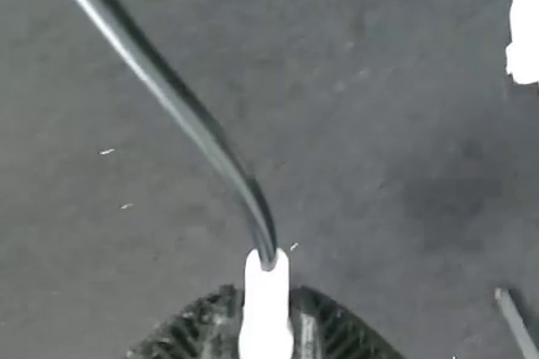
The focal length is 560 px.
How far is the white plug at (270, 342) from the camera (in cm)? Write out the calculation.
Physical size ≈ 1.2 cm
Endpoints: (239, 342), (293, 342)
Apparent size = 293 − 239 = 54 px
Distance from the camera = focal length × physical size / apparent size = 560 × 1.2 / 54 = 12.4 cm
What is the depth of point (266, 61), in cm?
14.4
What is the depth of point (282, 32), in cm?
13.9
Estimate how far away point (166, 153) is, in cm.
16.5
